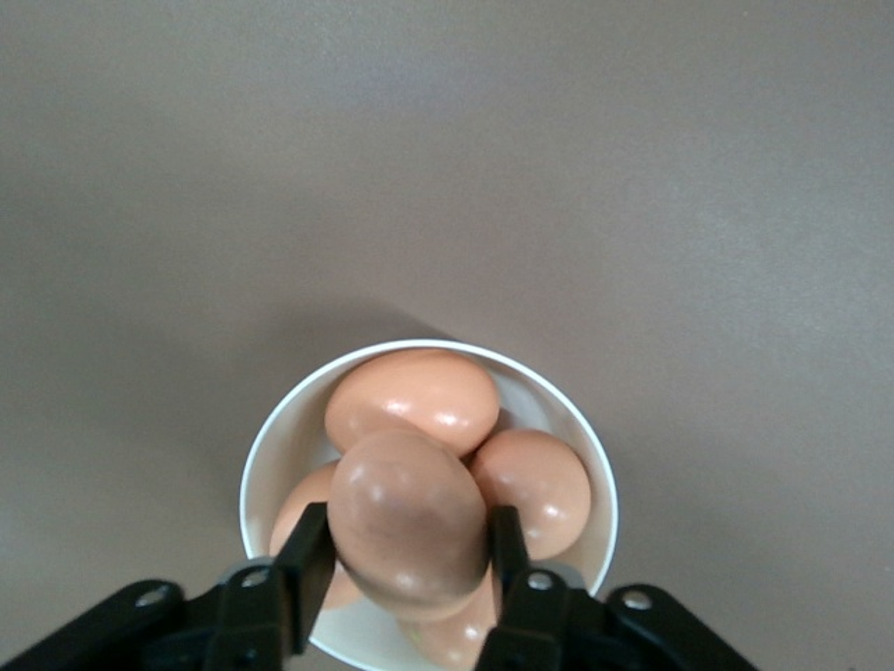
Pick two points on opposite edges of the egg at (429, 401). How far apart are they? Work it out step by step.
Real span ≈ 5.4 cm
Edges: (332, 398), (499, 404)
Apparent span = √((499 - 332)² + (404 - 398)²) = 167 px
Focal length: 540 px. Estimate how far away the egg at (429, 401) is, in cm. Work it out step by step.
Distance from the camera = focal length × real span / apparent span = 540 × 5.4 / 167 = 17.5 cm
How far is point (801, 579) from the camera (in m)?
0.221
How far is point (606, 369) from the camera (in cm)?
20.3
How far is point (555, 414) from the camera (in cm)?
18.5
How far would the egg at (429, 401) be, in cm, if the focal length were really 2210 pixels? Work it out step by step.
Distance from the camera = focal length × real span / apparent span = 2210 × 5.4 / 167 = 71.5 cm
